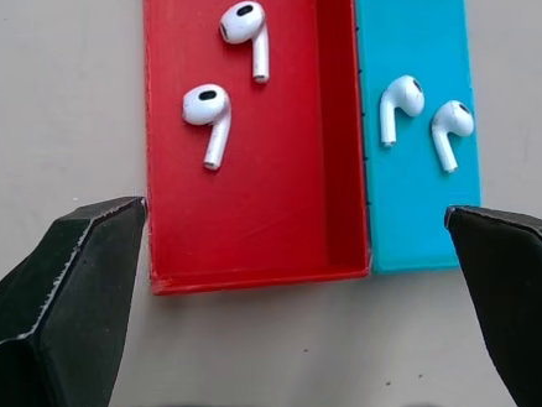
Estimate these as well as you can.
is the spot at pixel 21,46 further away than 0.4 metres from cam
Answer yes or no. No.
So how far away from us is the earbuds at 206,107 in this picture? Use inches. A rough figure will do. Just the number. 7
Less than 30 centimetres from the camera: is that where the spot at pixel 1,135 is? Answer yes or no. Yes.
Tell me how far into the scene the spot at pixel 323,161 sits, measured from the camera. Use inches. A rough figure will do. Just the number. 8
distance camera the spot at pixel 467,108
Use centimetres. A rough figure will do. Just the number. 21
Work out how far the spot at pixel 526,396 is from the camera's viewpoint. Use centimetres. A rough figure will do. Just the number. 8
